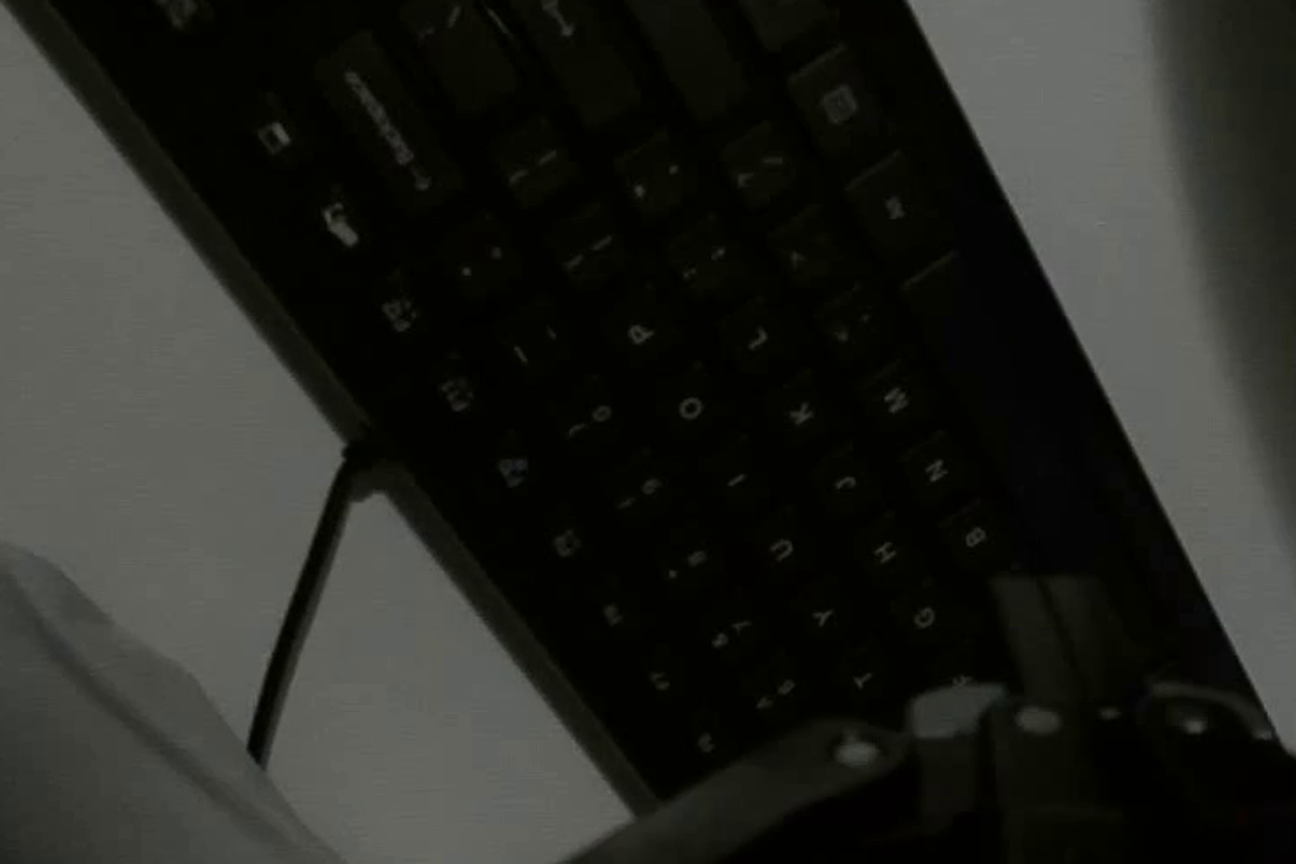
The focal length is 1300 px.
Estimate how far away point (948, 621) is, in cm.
30.0
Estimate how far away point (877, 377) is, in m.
0.280
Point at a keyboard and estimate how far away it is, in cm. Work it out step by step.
Pixel: (550, 145)
Opposite edges: (388, 445), (919, 34)
Apparent size = √((919 − 388)² + (445 − 34)²) = 671 px
Real size ≈ 13.6 cm
Depth = focal length × real size / apparent size = 1300 × 13.6 / 671 = 26.3 cm
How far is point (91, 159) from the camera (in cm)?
25.1
